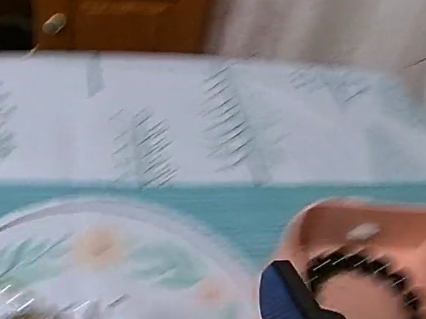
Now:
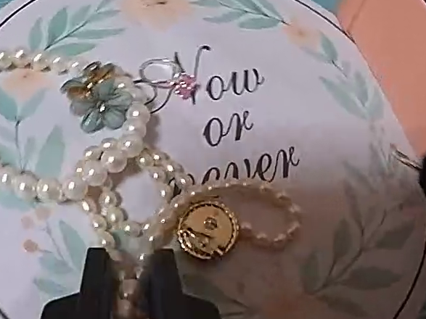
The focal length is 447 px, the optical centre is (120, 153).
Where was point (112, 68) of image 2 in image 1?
[42, 306]
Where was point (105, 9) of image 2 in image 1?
[59, 247]
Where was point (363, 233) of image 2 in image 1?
out of view
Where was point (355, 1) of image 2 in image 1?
hidden
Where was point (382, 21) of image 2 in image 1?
hidden
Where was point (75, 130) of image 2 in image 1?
out of view
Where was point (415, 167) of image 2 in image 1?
out of view
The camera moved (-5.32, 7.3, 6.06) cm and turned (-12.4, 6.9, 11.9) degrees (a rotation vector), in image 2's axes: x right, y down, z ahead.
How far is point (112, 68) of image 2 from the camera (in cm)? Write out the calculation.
In image 1: (42, 306)
Lens distortion: too large to triangulate
Depth ≈ 16.1 cm
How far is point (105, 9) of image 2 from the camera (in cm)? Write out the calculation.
In image 1: (59, 247)
Lens distortion: too large to triangulate
Depth ≈ 18.9 cm
